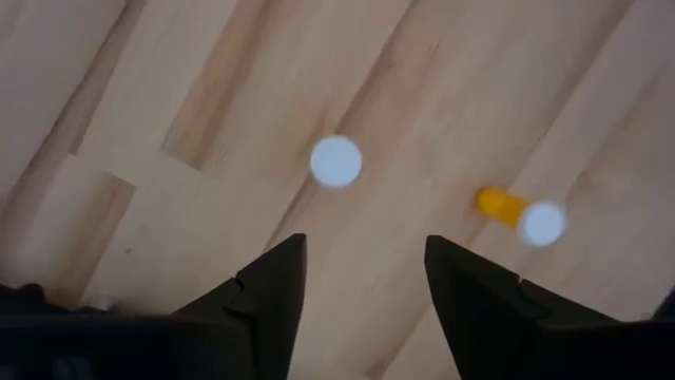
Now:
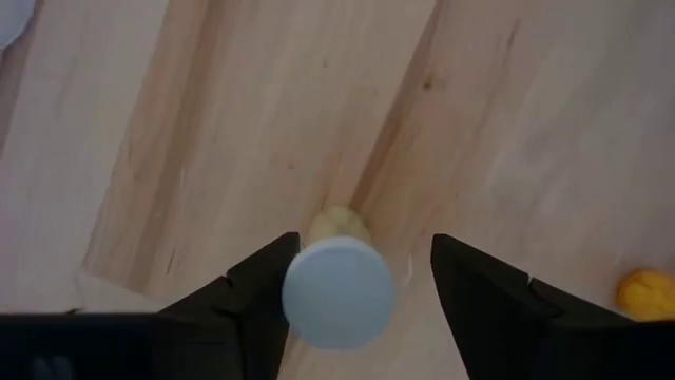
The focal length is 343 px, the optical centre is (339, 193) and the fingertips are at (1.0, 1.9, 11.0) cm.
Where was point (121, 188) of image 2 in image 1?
[196, 96]
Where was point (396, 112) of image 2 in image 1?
[369, 80]
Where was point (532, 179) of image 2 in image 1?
[439, 129]
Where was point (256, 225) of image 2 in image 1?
[278, 136]
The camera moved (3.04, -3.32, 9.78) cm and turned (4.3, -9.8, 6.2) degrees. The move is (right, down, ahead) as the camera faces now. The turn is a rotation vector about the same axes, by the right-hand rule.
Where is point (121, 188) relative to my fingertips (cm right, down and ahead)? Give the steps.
Same point in image 1: (196, 96)
Lens distortion: small
Corrected for the turn = (196, 96) rotated by (-4.3, 9.8, -6.2) degrees = (255, 140)
Shift in x = 255 - 121 = 134 px
Pixels from centre = 255 - 339 = -84 px
Depth = (focal length · move right - pixels from centre · move ahead) / shift = (343 · 3.04 - (-84) · 9.78) / 134 = (1042.72 - (-821.52)) / 134 = 1864.24 / 134 = 13.9 cm
Right of the camera ≈ -9.0 cm
Down from the camera ≈ -0.2 cm
From the fingertips = (right, down, depth) - fingertips = (-9.0, -0.2, 13.9) - (1.0, 1.9, 11.0) = (-10.0, -2.1, 2.9) cm
Between the fingers? no
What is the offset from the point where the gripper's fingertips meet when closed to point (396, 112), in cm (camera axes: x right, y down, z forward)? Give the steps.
Same point in image 1: (369, 80)
Lens distortion: small
Corrected for the turn = (369, 80) rotated by (-4.3, 9.8, -6.2) degrees = (417, 100)
Shift in x = 417 - 396 = 21 px
Pixels from centre = 417 - 339 = 78 px
Depth = (focal length · move right - pixels from centre · move ahead) / shift = (343 · 3.04 - 78 · 9.78) / 21 = (1042.72 - 762.84) / 21 = 279.88 / 21 = 13.3 cm
Right of the camera = (x - centre x) · depth / focal length = (396 - 339) · 13.3 / 343 = 2.2 cm
Down from the camera = (y - centre y) · depth / focal length = (112 - 193) · 13.3 / 343 = -3.1 cm
From the fingertips = (right, down, depth) - fingertips = (2.2, -3.1, 13.3) - (1.0, 1.9, 11.0) = (1.2, -5.0, 2.3) cm
Between the fingers? no
